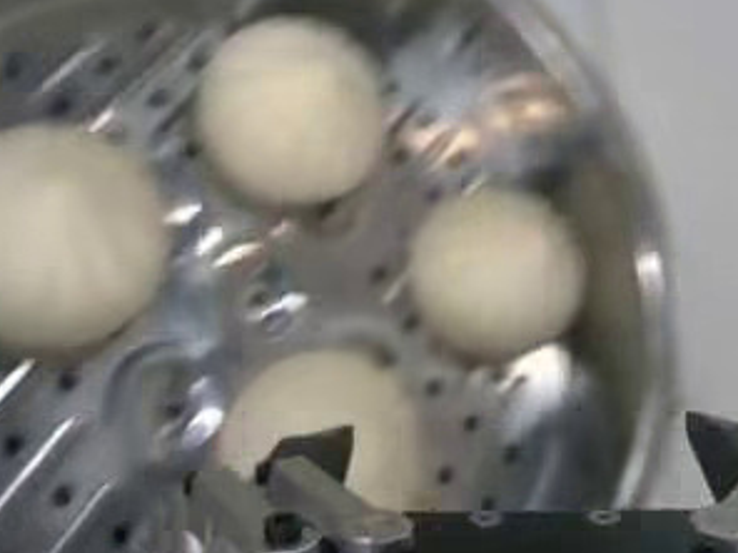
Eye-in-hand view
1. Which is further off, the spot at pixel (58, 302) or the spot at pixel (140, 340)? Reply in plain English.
Between the spot at pixel (58, 302) and the spot at pixel (140, 340), the more distant from the lens is the spot at pixel (140, 340).
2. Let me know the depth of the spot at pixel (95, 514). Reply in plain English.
From the viewpoint of this photo, the spot at pixel (95, 514) is 28.7 centimeters away.
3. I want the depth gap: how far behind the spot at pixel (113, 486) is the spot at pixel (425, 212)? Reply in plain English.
The extra depth of the spot at pixel (425, 212) over the spot at pixel (113, 486) is 6.3 centimeters.
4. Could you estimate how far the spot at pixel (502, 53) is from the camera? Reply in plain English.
The spot at pixel (502, 53) has a depth from the camera of 35.2 centimeters.
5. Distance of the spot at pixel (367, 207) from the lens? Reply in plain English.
The depth of the spot at pixel (367, 207) is 34.9 centimeters.
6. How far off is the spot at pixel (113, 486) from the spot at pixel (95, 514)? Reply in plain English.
The spot at pixel (113, 486) lies at a distance from the spot at pixel (95, 514) of about 1.0 centimeters.
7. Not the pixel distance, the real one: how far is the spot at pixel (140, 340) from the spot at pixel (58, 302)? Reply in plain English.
Measured in 3D, the distance from the spot at pixel (140, 340) to the spot at pixel (58, 302) is 5.1 centimeters.
